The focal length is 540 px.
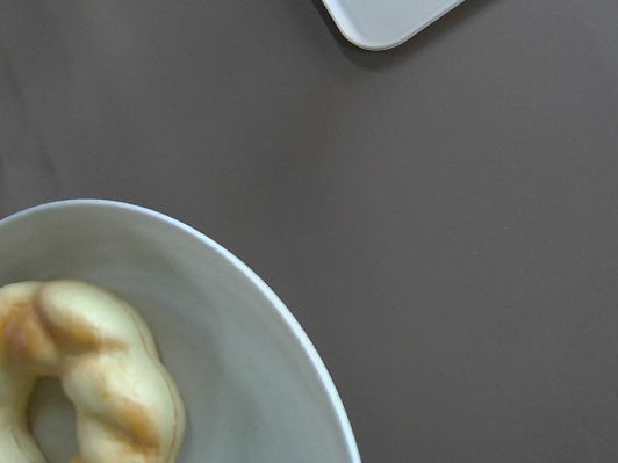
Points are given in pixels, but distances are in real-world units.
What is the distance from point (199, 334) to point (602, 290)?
0.266 meters

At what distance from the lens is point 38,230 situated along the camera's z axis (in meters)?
0.184

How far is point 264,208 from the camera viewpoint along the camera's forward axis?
1.361 ft

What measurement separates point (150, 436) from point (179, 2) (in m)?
0.392

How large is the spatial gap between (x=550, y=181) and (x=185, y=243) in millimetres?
267

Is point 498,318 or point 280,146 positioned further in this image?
point 280,146

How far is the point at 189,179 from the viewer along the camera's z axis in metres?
0.440

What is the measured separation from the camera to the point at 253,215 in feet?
1.369

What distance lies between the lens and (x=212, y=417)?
187mm

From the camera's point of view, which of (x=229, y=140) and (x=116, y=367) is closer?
(x=116, y=367)

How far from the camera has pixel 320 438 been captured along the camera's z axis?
0.161 meters

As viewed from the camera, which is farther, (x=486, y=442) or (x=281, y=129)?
(x=281, y=129)

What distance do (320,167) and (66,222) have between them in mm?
244

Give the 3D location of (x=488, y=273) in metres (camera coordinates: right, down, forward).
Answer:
(0.119, 0.028, 0.355)

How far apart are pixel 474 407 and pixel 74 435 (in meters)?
0.256

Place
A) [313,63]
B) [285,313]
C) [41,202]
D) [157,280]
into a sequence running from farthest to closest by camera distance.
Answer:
[41,202] → [313,63] → [157,280] → [285,313]

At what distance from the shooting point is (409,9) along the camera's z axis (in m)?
0.389

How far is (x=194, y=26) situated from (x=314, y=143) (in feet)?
0.497

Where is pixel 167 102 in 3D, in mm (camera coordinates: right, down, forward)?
(-118, -108, 454)

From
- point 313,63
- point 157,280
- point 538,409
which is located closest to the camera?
point 157,280

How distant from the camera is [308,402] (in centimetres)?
16.3

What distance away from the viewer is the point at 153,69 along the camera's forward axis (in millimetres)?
462

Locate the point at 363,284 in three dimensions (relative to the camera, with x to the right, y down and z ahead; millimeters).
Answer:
(39, 38, 383)
